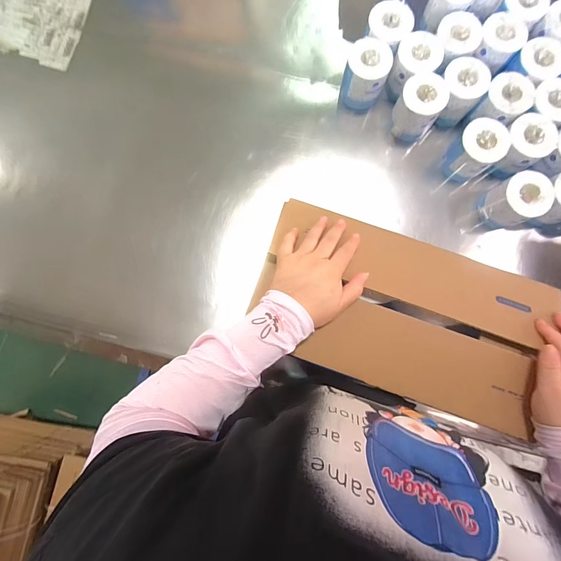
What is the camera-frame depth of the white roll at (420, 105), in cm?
76.8
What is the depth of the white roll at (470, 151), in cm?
76.2
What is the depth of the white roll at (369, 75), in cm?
78.5
